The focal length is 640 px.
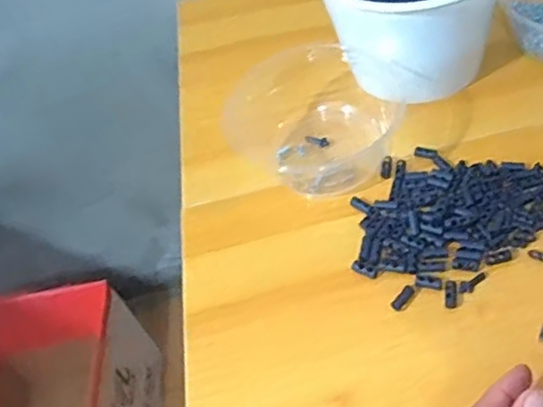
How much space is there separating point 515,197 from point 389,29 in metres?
0.16

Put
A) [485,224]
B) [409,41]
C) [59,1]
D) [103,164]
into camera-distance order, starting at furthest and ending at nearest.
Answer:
[103,164], [59,1], [409,41], [485,224]

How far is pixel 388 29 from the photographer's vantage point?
0.47 meters

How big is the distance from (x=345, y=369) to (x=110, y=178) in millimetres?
534

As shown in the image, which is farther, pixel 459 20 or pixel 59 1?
pixel 59 1

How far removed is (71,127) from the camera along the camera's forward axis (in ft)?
2.59

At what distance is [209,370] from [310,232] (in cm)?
11.6

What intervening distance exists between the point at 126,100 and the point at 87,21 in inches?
3.67

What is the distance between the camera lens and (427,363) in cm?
38.8

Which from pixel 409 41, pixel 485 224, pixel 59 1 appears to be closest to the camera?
pixel 485 224

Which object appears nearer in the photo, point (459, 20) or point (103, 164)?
point (459, 20)

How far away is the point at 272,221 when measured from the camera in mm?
480

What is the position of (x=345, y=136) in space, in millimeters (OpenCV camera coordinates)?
(61, -55, 517)

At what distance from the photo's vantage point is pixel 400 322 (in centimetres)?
40.6

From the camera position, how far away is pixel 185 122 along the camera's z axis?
0.57m

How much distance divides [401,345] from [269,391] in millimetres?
85

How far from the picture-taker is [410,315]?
0.41 m

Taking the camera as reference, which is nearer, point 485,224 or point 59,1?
point 485,224

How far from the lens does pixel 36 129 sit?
0.79 meters

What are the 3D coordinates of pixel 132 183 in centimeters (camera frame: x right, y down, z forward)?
(-16.7, -2.6, 86.1)

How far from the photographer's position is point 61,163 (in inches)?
33.06

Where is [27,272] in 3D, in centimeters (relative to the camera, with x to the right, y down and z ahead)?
(-32.2, 9.4, 97.2)

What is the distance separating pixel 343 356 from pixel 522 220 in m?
0.15
